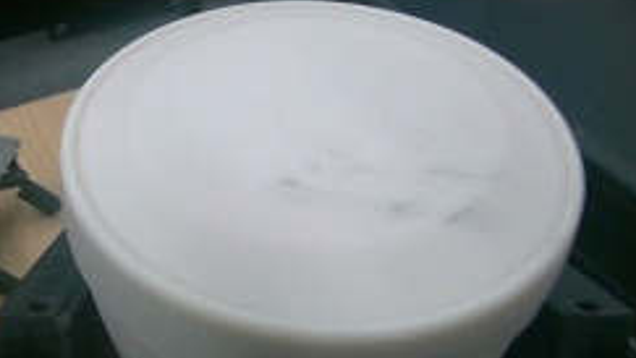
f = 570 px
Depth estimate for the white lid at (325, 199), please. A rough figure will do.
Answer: about 2 in
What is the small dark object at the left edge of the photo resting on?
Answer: A light wood-coloured surface
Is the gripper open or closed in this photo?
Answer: Open
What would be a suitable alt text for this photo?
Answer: A close-up of a round white object with faint dark smudges on its flat top.
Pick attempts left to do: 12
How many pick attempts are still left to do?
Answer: 12 pick attempts
